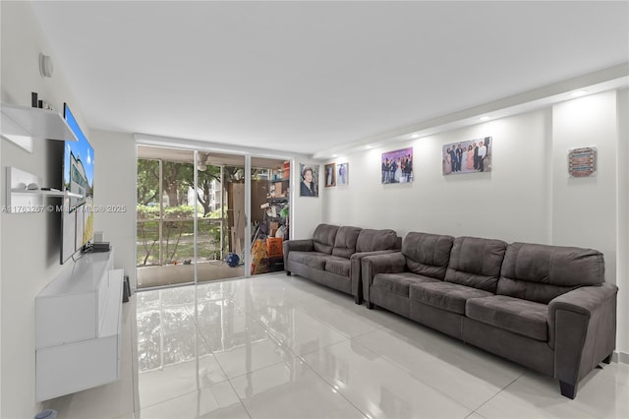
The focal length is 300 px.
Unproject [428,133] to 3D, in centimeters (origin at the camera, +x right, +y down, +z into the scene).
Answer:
(164, -109, 427)

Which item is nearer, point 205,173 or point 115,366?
point 115,366

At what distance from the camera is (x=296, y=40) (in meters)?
2.12

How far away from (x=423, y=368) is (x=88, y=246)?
3715 millimetres

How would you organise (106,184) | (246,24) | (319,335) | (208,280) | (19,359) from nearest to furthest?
(19,359) < (246,24) < (319,335) < (106,184) < (208,280)

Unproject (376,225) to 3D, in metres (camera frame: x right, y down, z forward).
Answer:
(1.10, 0.29, 5.27)

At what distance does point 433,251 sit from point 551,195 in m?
1.39

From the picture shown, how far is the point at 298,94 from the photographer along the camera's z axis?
312cm

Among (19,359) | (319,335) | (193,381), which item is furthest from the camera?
(319,335)

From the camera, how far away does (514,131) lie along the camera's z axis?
3490 millimetres

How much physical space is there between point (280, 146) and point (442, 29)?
3914mm

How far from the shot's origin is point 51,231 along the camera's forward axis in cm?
213

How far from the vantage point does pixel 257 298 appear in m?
4.47

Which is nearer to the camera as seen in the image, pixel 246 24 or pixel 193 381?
pixel 246 24

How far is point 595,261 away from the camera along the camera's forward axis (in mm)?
2615

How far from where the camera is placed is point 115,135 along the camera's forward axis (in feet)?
15.0

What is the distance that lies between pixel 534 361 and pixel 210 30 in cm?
341

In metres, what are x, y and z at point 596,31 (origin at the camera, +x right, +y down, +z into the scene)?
(1.89, -1.19, 2.00)

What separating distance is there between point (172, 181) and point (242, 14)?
180 inches

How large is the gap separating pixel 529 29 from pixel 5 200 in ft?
10.2

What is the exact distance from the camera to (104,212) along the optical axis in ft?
14.7

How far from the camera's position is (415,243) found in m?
4.16

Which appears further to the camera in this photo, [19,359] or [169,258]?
[169,258]
